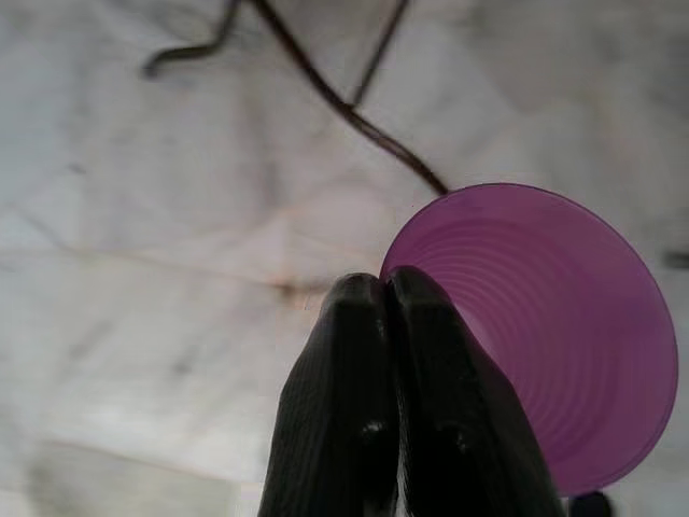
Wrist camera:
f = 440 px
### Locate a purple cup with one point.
(549, 324)

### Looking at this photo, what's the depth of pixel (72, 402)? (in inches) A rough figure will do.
32 in.

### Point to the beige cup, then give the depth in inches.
This image doesn't seem to have a beige cup in it.

